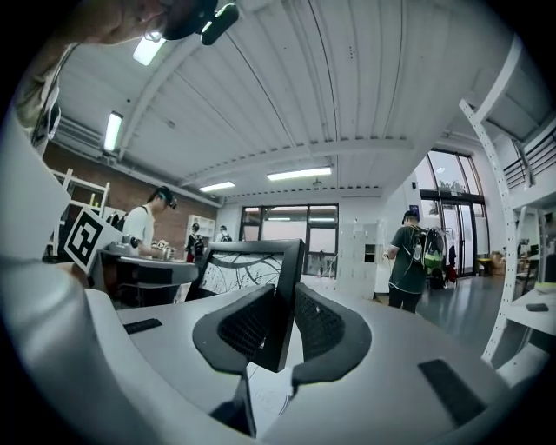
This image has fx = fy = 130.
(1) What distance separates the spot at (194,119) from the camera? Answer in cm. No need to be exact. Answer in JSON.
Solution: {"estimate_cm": 147}
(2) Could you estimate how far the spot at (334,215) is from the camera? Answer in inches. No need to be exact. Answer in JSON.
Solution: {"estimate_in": 148}
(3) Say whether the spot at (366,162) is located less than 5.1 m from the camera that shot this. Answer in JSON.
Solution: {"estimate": true}
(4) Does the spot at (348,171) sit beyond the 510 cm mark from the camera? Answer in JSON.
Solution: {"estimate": false}
